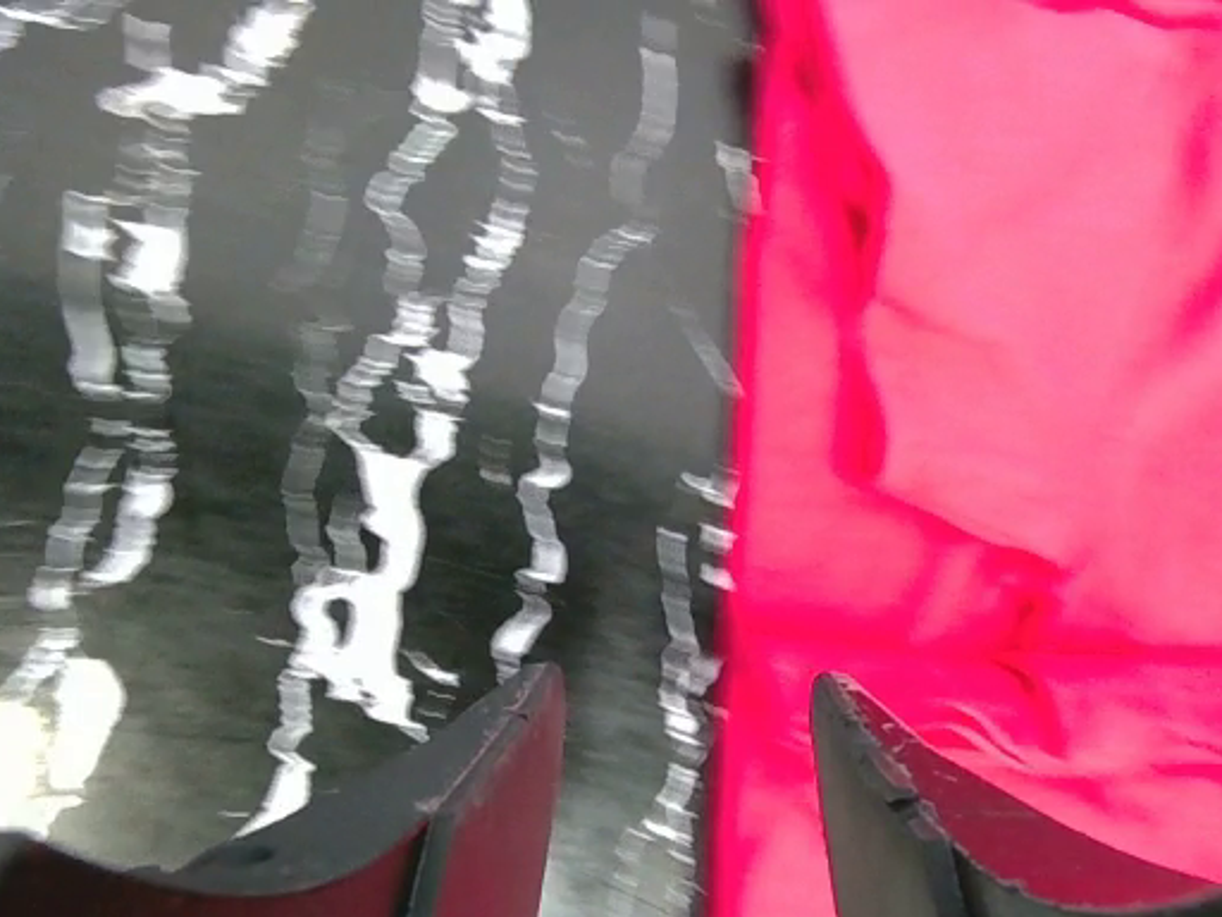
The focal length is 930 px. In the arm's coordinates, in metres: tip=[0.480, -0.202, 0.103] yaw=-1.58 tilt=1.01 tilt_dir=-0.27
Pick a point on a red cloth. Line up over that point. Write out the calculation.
Red cloth: pixel (1032, 261)
Going straight down, the gripper lands at: (547, 688)
Gap right in the picture ≈ 0.142 m
Gap up in the picture ≈ 0.130 m
Picture right, in the arm's axes = (cos(yaw), sin(yaw)) = (cos(-1.58), sin(-1.58)) = (-0.009, -1.000)
Picture up, in the arm's axes = (-sin(yaw), cos(yaw)) = (1.000, -0.009)
Move = gap right × picture right + gap up × picture up = 0.142 × (-0.009, -1.000) + 0.130 × (1.000, -0.009) = (0.129, -0.143) m
Goal = tip + move = (0.480, -0.202) + (0.129, -0.143) = (0.609, -0.345) m
Length of the move = √(0.129² + (-0.143)²) = 0.193 m
Lined up to begin with (within 0.02 m)? 0.193 ≥ 0.02, so no
